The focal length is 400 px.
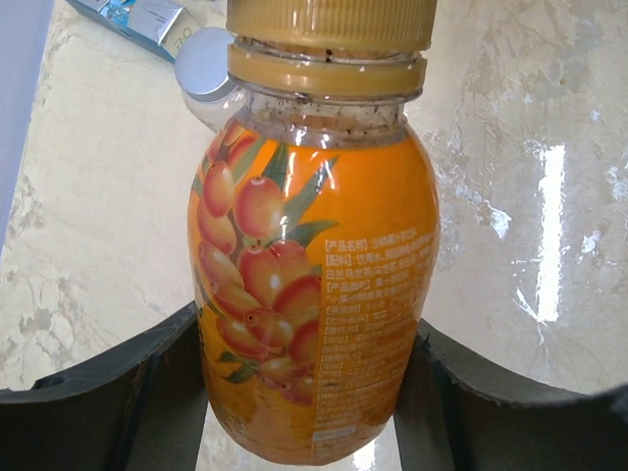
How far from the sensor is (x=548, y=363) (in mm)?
306

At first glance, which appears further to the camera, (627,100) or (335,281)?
(627,100)

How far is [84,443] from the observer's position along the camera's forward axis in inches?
2.49

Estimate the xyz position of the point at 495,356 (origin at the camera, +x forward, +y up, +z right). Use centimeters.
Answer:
(31.7, -9.9, 14.8)

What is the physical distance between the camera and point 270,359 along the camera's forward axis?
0.09m

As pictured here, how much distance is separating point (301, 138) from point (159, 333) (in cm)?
6.7

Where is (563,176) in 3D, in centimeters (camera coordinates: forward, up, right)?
(32.4, 4.9, 20.8)

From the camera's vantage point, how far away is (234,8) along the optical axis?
0.07 meters

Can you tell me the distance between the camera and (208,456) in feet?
1.23

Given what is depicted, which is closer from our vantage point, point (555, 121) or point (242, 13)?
point (242, 13)

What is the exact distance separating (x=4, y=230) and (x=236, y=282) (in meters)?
0.55

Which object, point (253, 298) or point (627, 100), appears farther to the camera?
point (627, 100)

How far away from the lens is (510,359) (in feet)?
1.03

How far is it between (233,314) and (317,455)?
50 millimetres

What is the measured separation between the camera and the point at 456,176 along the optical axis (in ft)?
1.14

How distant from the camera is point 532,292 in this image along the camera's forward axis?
1.040 ft

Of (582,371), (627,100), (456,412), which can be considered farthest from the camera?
(627,100)

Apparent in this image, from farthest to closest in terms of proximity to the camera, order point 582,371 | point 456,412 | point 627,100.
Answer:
point 627,100, point 582,371, point 456,412

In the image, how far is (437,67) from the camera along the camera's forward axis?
369 mm

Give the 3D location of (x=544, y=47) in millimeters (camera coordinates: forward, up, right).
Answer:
(344, 166, 204)

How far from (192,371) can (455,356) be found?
72mm

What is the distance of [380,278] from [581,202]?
1.048 ft

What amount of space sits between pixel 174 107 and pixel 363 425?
1.415ft
